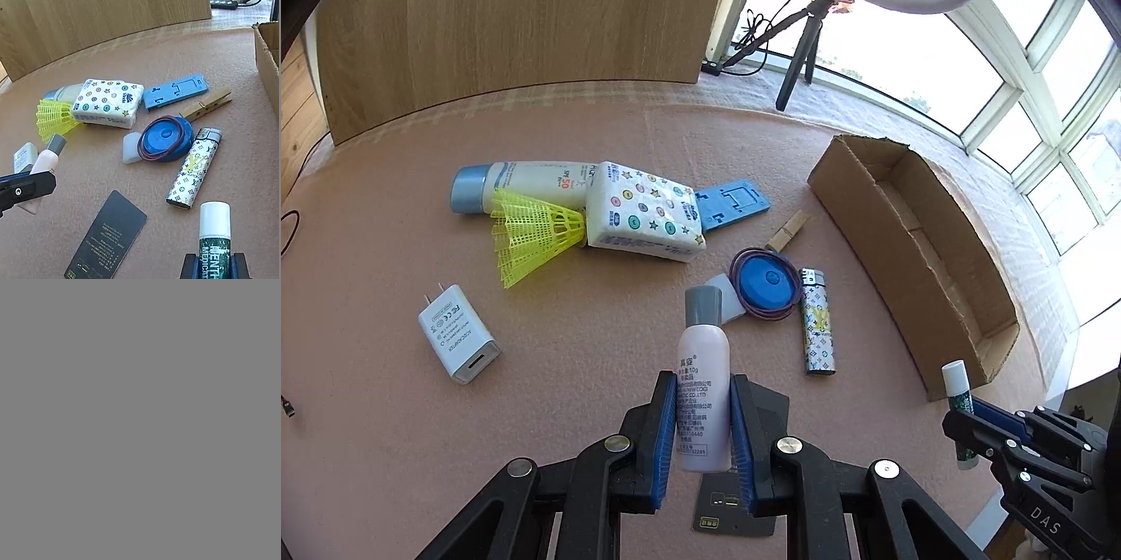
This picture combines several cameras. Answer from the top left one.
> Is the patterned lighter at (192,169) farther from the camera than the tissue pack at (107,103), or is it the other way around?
the tissue pack
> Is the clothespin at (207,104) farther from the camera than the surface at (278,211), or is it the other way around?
the clothespin at (207,104)
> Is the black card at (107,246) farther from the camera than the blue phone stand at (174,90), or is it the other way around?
the blue phone stand
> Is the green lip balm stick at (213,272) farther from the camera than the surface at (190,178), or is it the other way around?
the surface at (190,178)
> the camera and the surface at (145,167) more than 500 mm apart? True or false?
false
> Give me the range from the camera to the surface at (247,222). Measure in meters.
0.168 m
